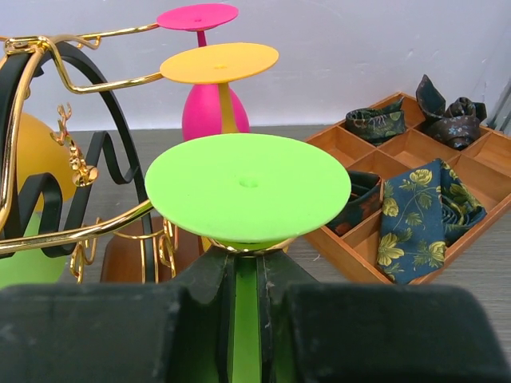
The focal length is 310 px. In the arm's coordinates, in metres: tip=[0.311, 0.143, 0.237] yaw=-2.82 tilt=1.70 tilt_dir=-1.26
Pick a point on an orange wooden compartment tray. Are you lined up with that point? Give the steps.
Orange wooden compartment tray: at (481, 165)
Going straight down, the gripper lands at: (246, 232)
Gap right in the image: about 0.312 m
Gap up in the image: about 0.251 m
Image right, in the arm's axes = (cos(yaw), sin(yaw)) = (cos(-2.82), sin(-2.82)) = (-0.949, -0.316)
Image up, in the arm's axes = (-sin(yaw), cos(yaw)) = (0.316, -0.949)
Move = gap right * image right + gap up * image up = 0.312 * (-0.949, -0.316) + 0.251 * (0.316, -0.949) = (-0.217, -0.337) m
Target = tip + move = (0.311, 0.143) + (-0.217, -0.337) = (0.094, -0.194) m
Distance to move = sqrt((-0.217)^2 + (-0.337)^2) = 0.401 m
Lined up (within 0.02 m)? 0.401 >= 0.02, so no
